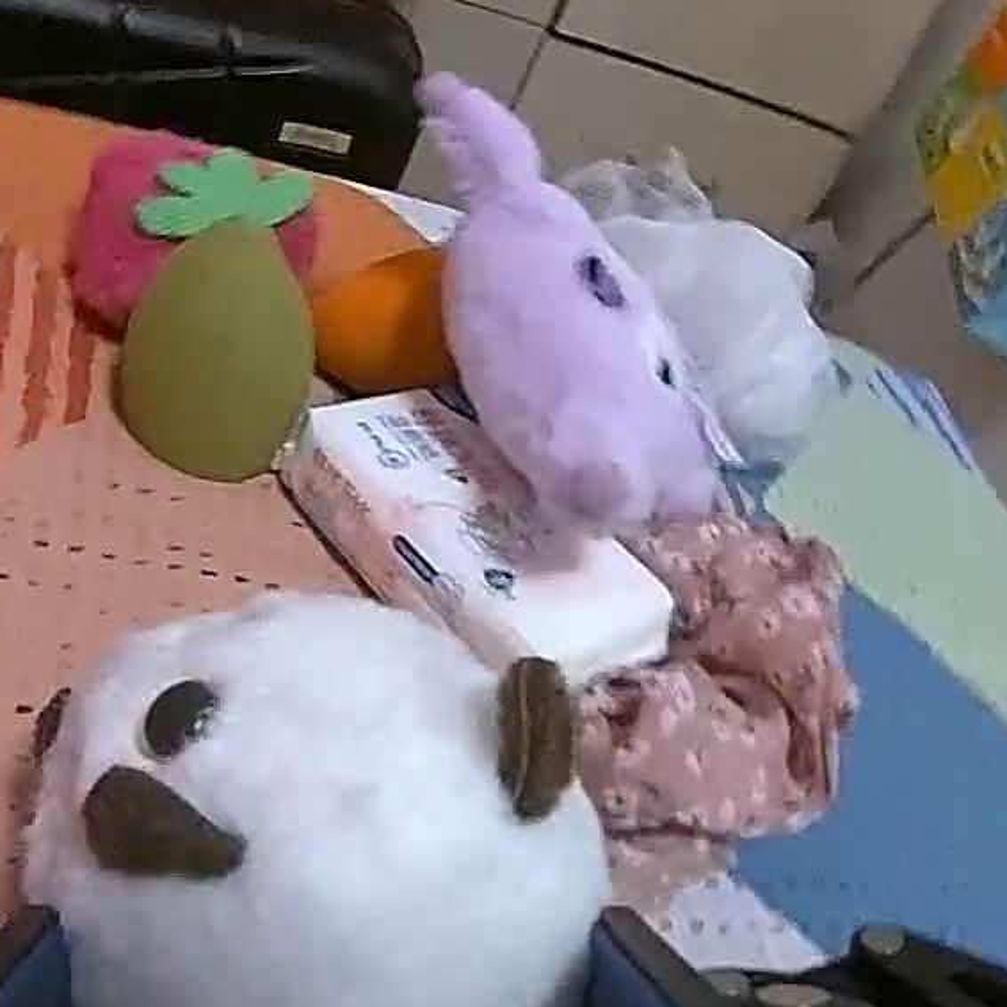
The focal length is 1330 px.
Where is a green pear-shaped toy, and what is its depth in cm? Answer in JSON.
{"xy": [214, 353], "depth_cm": 26.4}
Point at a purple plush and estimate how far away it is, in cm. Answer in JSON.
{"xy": [561, 346], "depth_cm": 23.7}
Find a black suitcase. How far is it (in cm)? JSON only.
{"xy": [274, 56], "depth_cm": 80.6}
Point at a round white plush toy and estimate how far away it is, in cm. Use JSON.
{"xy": [314, 851], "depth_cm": 13.4}
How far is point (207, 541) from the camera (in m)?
0.268
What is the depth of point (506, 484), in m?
0.271
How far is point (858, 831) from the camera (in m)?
0.274
